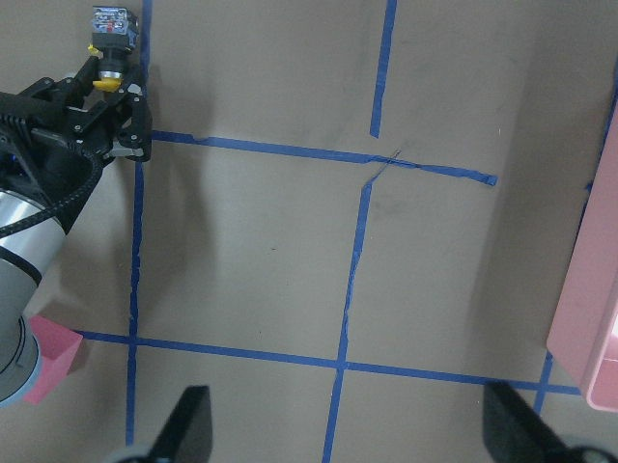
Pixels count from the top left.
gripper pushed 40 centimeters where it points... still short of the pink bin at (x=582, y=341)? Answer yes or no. No.
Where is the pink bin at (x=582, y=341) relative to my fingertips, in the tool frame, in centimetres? 24.7 to the right, 7.5 down and 26.6 forward
